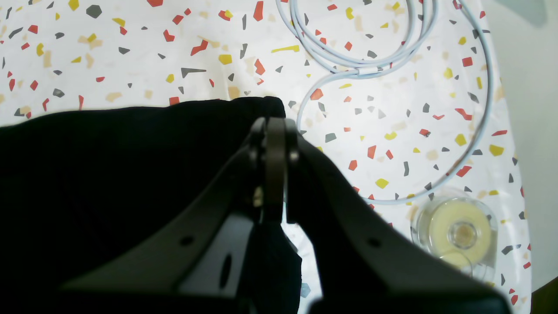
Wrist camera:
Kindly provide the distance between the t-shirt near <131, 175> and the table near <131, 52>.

12.0 cm

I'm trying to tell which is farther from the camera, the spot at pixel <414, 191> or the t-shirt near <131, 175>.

the spot at pixel <414, 191>

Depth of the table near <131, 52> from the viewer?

22.9 cm

